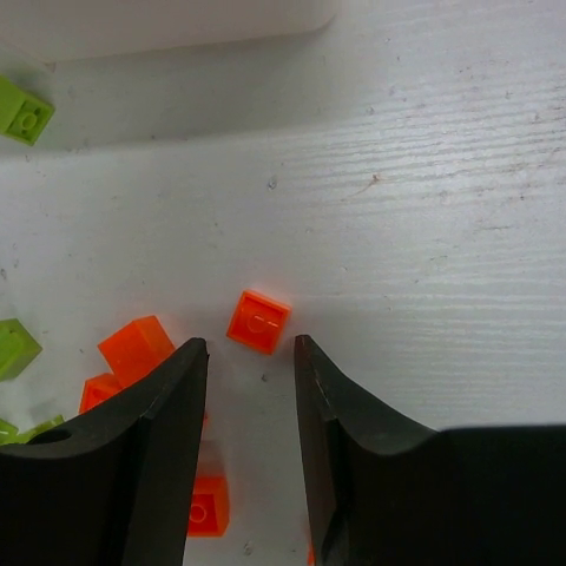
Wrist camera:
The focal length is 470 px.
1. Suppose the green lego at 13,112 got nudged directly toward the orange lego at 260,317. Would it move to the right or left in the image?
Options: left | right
right
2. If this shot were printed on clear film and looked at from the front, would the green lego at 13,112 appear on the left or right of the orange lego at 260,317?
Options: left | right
left
